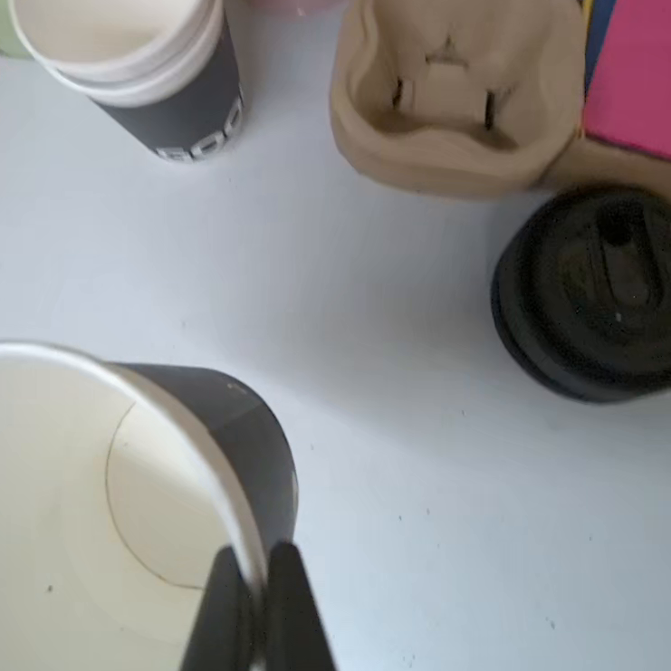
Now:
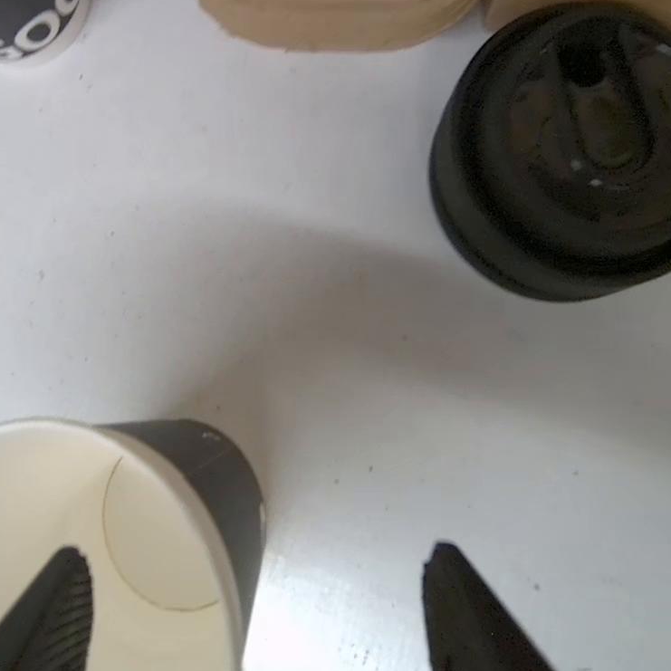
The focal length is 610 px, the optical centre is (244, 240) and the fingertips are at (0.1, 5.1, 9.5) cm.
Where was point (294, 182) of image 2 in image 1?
[386, 284]
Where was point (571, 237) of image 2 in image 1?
[598, 355]
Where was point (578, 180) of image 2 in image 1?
[606, 313]
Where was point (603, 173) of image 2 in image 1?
[624, 310]
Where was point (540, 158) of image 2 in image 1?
[578, 294]
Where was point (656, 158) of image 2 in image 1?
[664, 305]
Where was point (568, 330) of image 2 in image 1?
[591, 424]
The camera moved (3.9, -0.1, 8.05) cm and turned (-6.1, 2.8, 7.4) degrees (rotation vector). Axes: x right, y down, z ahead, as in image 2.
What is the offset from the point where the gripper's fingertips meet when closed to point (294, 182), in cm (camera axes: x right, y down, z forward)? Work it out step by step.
Same point in image 1: (386, 284)
Lens distortion: small
Without the rotation = (386, 284) rotated by (6.1, -2.8, -7.4) degrees = (355, 202)
Shift in x = 355 - 294 = 61 px
Pixels from centre = 355 - 244 = 111 px
Depth = (focal length * move right - pixels from centre * move ahead) / shift = (610 * 3.9 - 111 * 8.05) / 61 = (2379 - 893.55) / 61 = 1485.45 / 61 = 24.4 cm
Right of the camera = (x - centre x) * depth / focal length = (294 - 244) * 24.4 / 610 = 2.0 cm
Down from the camera = (y - centre y) * depth / focal length = (182 - 240) * 24.4 / 610 = -2.3 cm
From the fingertips = (right, down, depth) - fingertips = (2.0, -2.3, 24.4) - (0.1, 5.1, 9.5) = (1.9, -7.4, 14.9) cm
Between the fingers? no
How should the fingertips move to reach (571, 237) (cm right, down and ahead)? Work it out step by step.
Same point in image 1: (598, 355)
Lens distortion: small
Without the rotation = (598, 355) rotated by (6.1, -2.8, -7.4) degrees = (563, 244)
Shift in x = 563 - 571 = -8 px, too small to triangulate
Estimated depth ~ 18.6 cm
Right of the camera = (x - centre x) * depth / focal length = (571 - 244) * 18.6 / 610 = 10.0 cm
Down from the camera = (y - centre y) * depth / focal length = (237 - 240) * 18.6 / 610 = -0.1 cm
From the fingertips = (right, down, depth) - fingertips = (10.0, -0.1, 18.6) - (0.1, 5.1, 9.5) = (9.9, -5.2, 9.1) cm
Between the fingers? no
